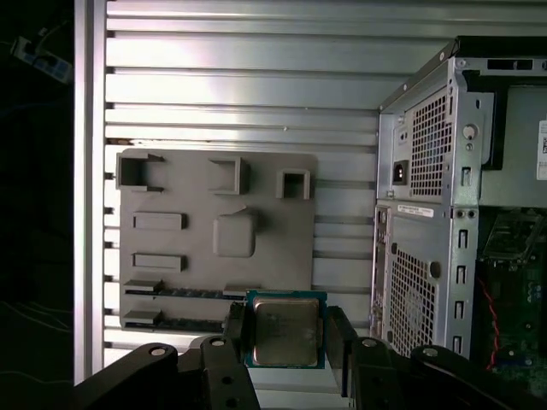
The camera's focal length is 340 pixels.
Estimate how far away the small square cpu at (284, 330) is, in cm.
15.7
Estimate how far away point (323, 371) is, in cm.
38.6
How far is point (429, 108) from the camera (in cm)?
27.2
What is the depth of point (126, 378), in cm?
8.7
